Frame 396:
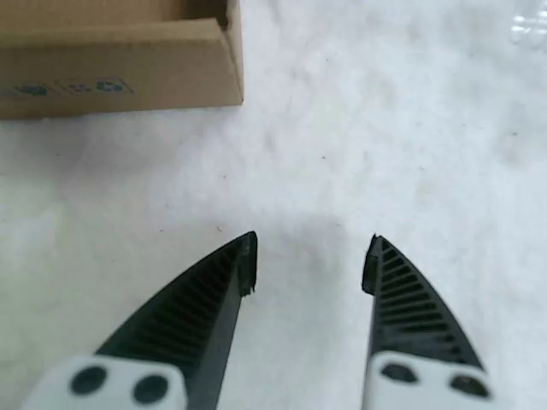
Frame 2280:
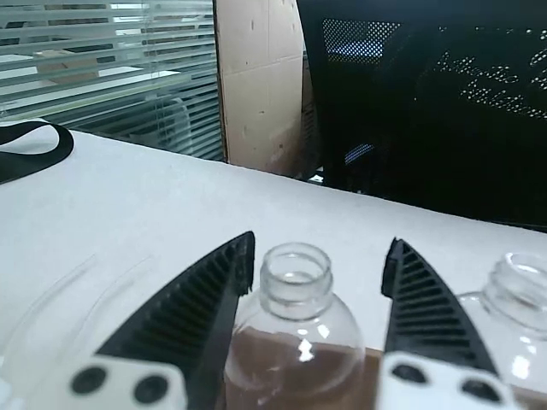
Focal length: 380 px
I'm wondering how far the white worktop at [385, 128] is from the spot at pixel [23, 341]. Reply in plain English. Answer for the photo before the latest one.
Measured point to point, the spot at pixel [23, 341] and the white worktop at [385, 128] are 7.2 inches apart.
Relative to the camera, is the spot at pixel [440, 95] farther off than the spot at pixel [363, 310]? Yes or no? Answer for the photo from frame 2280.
Yes.
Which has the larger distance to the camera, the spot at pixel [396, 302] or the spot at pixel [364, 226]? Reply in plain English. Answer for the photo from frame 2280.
For the spot at pixel [396, 302] versus the spot at pixel [364, 226], the deeper object is the spot at pixel [364, 226].
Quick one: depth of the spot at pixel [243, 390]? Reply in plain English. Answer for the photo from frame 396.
The distance between the lens and the spot at pixel [243, 390] is 6.3 inches.
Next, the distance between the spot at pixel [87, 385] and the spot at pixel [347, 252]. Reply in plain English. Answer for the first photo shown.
The 3D distance between the spot at pixel [87, 385] and the spot at pixel [347, 252] comes to 4.6 inches.
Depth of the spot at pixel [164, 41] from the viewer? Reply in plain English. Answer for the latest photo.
The spot at pixel [164, 41] sits 37.4 inches from the camera.
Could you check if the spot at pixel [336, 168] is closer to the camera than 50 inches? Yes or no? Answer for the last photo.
Yes.
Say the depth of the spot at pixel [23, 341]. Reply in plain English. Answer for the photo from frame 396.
The spot at pixel [23, 341] has a depth from the camera of 6.4 inches.
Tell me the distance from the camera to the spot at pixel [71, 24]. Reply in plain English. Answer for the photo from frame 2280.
Along the camera's viewing axis, the spot at pixel [71, 24] is 29.7 inches out.
